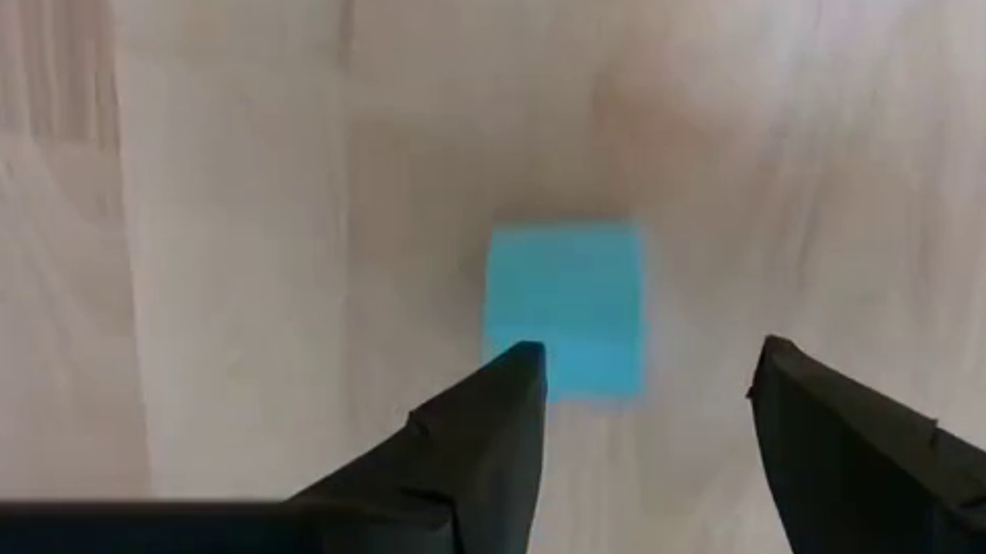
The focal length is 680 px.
Where does the cyan block sit laterally compared with the fingertips?
Answer:
0.6 inches left
How far away from the viewer does the cyan block sit?
Answer:
4.7 inches
